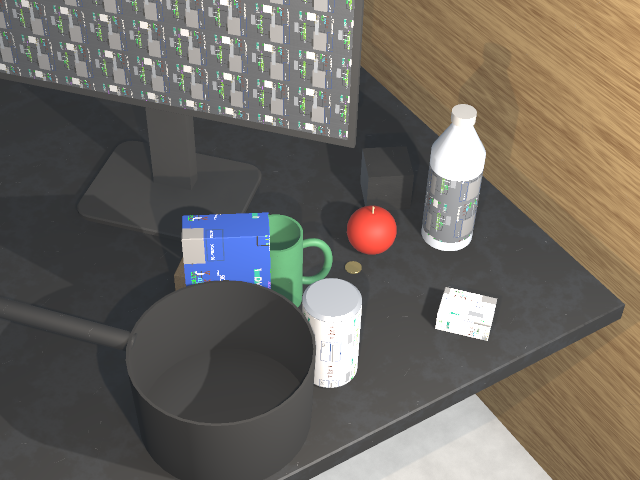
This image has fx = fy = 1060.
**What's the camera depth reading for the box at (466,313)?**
Around 1.28 m

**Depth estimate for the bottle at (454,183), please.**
Around 1.32 m

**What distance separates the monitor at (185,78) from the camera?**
Around 1.32 m

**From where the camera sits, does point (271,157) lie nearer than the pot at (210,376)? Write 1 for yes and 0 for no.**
0

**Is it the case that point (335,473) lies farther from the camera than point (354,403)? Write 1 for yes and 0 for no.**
1

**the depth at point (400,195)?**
Around 1.44 m

